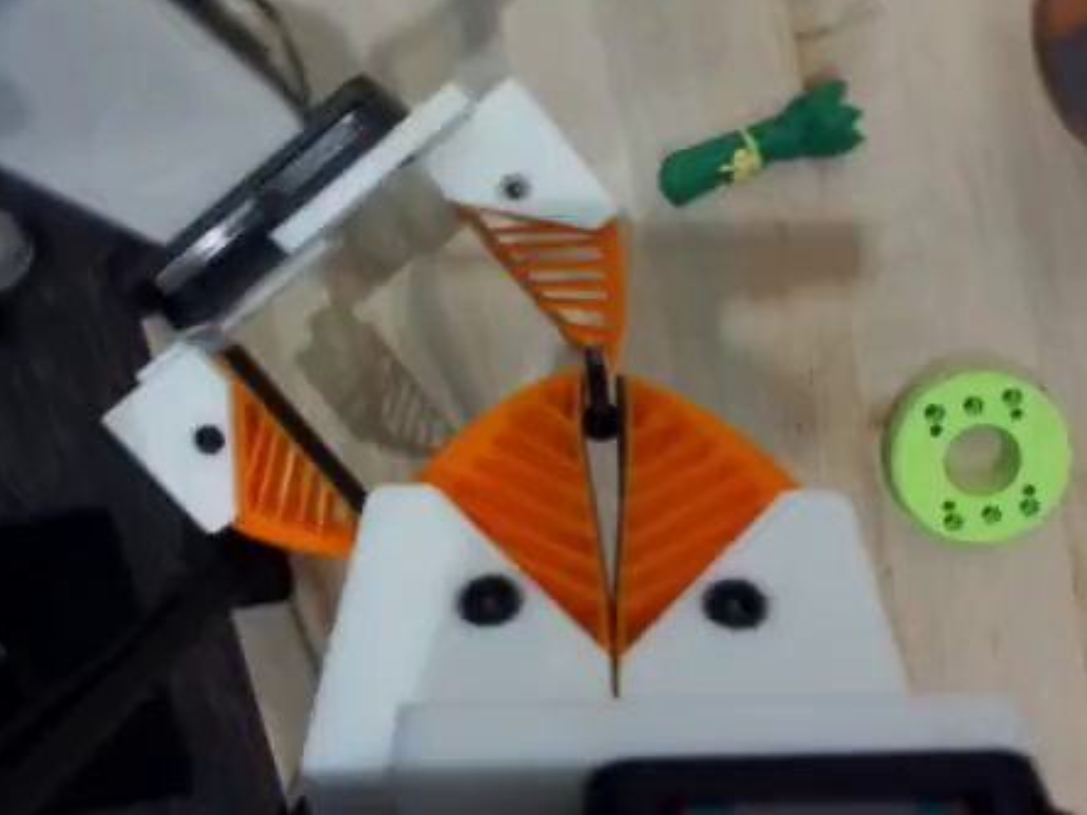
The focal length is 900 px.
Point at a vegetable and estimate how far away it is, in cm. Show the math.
Position in the image: (760, 143)
Edge pixels: (663, 198), (856, 106)
Apparent size = sqrt((856 - 663)^2 + (198 - 106)^2) = 214 px
Real size ≈ 9.7 cm
Distance = focal length * real size / apparent size = 900 * 9.7 / 214 = 40.8 cm
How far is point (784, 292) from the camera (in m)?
0.456
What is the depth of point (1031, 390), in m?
0.439
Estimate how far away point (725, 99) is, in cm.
44.3
